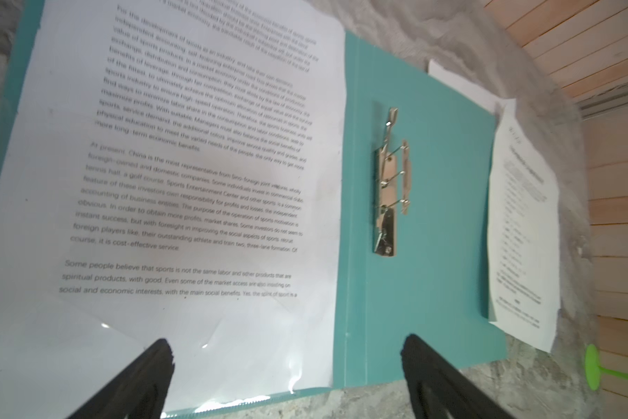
Say whether the metal spine clip at (387, 199) is less than 7.5 centimetres from the pincer tips. Yes or no?
=> No.
distance camera the teal folder at (419, 291)
=> The teal folder at (419, 291) is at a depth of 24.2 centimetres.
For alignment with the teal folder at (419, 291), what lateral step should the arm take?
=> Measured left/right from the fingertips, the teal folder at (419, 291) sits 14.0 centimetres right.
